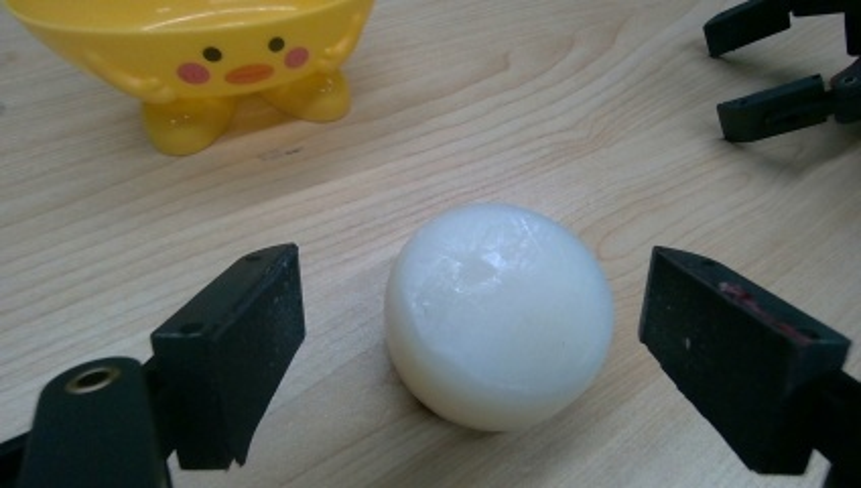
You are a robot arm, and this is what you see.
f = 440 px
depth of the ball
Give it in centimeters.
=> Approximately 11.4 cm.
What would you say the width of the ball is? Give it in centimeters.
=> About 6.2 cm.
